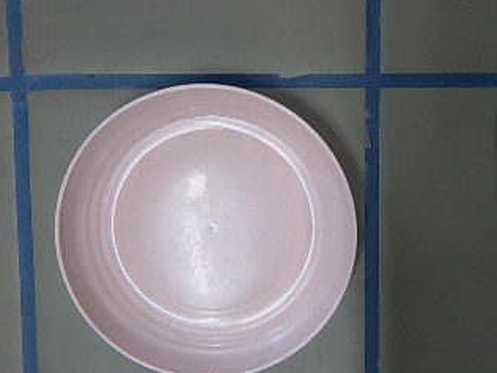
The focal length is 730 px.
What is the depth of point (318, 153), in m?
0.496
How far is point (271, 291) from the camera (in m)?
0.513
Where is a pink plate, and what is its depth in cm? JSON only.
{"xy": [208, 217], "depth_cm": 50.8}
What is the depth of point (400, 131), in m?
0.506
